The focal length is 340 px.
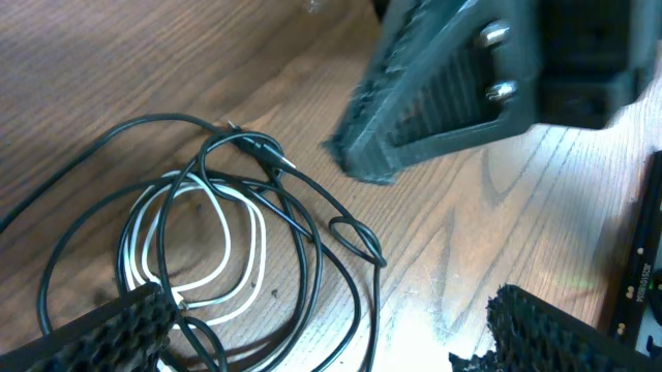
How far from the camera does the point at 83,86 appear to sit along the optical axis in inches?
9.52

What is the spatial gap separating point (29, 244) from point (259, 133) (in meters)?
0.164

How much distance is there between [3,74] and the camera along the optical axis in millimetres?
228

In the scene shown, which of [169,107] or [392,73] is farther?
[169,107]

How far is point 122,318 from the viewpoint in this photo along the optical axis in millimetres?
76

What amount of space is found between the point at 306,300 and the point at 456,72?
0.647 feet

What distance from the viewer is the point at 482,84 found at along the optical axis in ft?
0.382

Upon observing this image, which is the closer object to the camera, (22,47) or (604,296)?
(22,47)

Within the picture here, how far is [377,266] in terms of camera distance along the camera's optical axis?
274mm

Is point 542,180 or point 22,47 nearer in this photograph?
point 22,47

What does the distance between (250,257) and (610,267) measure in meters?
0.377

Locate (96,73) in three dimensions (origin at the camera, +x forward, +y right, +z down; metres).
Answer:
(0.247, -0.176, -0.084)

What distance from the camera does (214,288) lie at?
9.26 inches

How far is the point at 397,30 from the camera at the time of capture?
0.119 metres

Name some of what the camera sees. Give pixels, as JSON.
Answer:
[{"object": "coiled white cable", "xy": [233, 243]}]

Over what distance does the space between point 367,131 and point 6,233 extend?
9.49 inches

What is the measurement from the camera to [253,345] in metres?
0.234

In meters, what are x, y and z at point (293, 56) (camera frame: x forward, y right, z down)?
(0.303, -0.036, -0.118)
